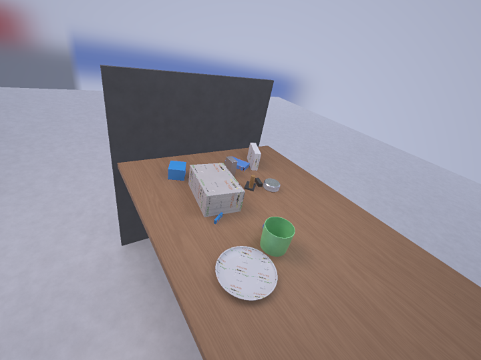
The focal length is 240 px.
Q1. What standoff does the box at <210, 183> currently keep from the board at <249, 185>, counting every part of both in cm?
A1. 9.2

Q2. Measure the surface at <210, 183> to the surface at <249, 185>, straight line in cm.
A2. 26.0

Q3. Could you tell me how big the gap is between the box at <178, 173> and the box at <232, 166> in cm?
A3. 20.2

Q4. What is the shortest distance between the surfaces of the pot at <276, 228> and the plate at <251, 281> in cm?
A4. 2.2

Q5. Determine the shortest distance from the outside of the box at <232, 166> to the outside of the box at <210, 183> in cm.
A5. 6.5

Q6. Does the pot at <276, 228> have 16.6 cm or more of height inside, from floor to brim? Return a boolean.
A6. false

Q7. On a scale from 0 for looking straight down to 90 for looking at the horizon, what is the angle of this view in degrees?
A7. 59

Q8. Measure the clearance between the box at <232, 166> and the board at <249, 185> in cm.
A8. 7.6

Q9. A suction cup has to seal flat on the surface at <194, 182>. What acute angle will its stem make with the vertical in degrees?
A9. 90

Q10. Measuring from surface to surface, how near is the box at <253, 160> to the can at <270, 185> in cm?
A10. 13.4

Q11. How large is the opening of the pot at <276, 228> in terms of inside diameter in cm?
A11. 10.5

